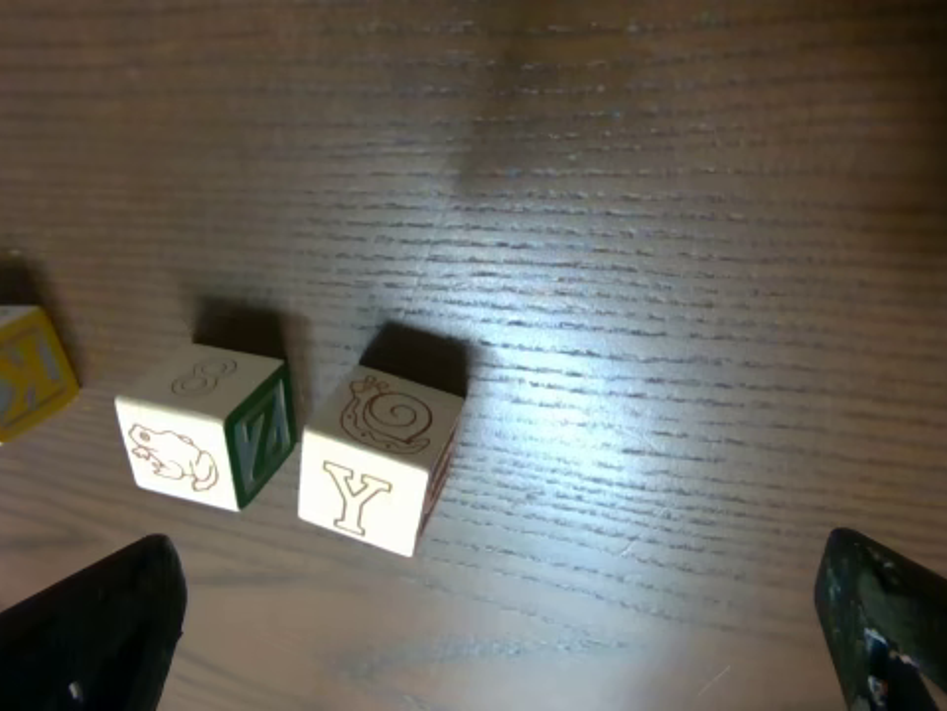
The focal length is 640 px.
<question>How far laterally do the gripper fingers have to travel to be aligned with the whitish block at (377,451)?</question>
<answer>left: 2.4 cm</answer>
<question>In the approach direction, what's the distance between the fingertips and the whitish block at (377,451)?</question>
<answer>4.6 cm</answer>
